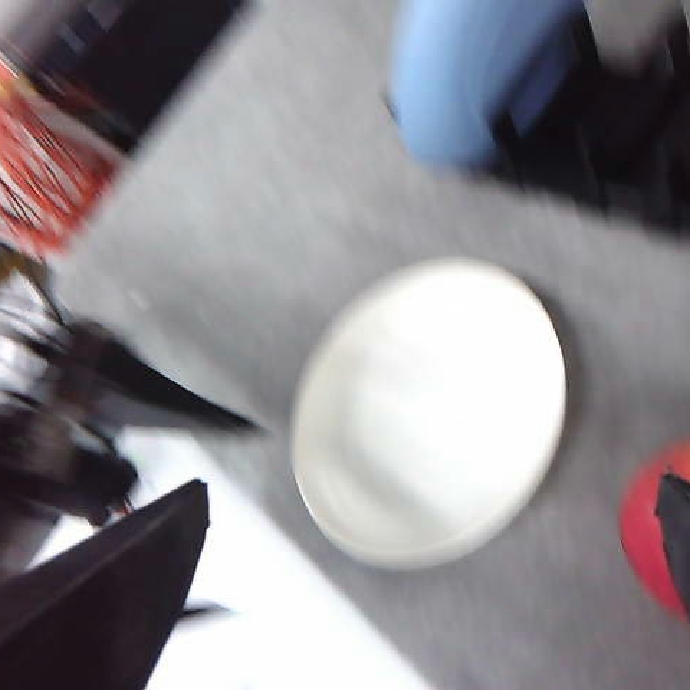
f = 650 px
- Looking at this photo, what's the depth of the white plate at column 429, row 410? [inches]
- 17.4 inches from the camera.
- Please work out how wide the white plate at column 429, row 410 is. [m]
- It's about 0.203 meters across.
